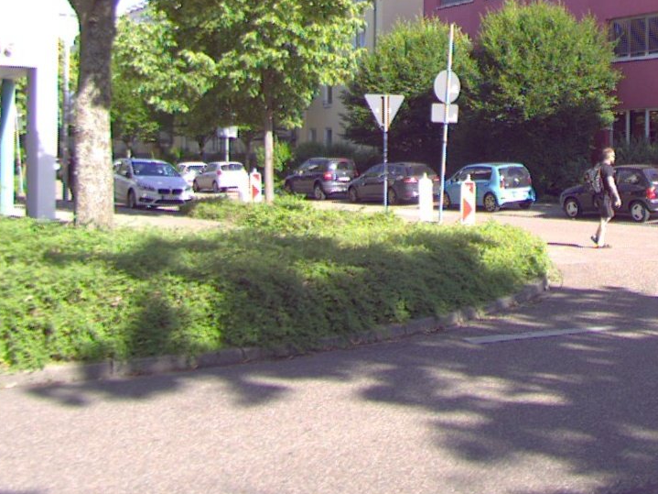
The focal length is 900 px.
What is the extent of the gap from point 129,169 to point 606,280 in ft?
67.0

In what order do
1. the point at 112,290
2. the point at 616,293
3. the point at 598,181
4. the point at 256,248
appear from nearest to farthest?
1. the point at 112,290
2. the point at 256,248
3. the point at 616,293
4. the point at 598,181

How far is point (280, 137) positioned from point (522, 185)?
987 inches

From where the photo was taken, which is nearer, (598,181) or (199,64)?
(598,181)

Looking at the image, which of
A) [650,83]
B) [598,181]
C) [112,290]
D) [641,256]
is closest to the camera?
[112,290]

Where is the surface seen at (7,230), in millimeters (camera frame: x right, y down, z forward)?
(-2768, -169, 8612)

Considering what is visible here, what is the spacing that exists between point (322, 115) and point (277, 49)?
3713 cm

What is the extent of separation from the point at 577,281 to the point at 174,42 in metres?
14.4

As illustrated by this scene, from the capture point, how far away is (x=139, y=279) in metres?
7.44

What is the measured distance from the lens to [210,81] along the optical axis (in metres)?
21.4

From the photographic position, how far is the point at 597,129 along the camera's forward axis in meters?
33.8

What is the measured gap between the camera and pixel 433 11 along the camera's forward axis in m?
38.3

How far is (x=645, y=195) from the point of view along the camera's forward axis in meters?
22.4

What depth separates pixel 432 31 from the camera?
121ft

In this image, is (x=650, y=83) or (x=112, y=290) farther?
(x=650, y=83)

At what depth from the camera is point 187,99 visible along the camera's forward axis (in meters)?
23.8

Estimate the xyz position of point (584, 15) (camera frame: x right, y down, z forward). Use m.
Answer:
(9.23, -8.04, 31.28)

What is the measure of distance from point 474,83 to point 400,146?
7.35 meters

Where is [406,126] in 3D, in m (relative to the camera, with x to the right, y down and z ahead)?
(3.20, -4.73, 36.70)

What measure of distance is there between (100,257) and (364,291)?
216 centimetres

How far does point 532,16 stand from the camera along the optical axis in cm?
3086

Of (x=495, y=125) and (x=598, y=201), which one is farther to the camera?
(x=495, y=125)

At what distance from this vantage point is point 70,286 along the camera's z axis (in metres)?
7.26
